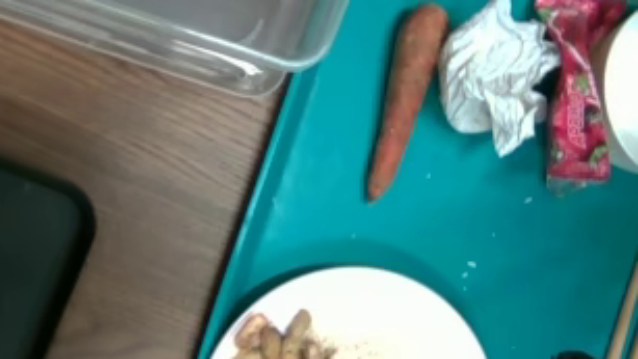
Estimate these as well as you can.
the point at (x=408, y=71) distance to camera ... 42.0 centimetres
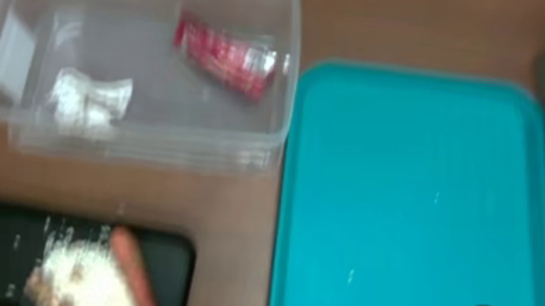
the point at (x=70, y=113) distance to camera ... 50.5 centimetres
